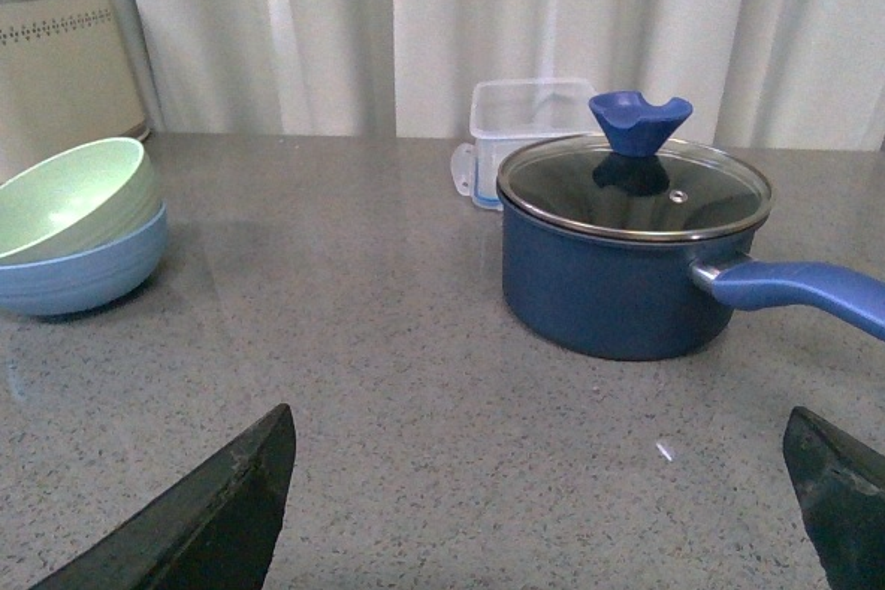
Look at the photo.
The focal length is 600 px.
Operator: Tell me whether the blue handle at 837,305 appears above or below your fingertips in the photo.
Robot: Above.
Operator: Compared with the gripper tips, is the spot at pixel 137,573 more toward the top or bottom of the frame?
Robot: Bottom.
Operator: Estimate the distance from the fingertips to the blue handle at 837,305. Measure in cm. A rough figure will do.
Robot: 21 cm.
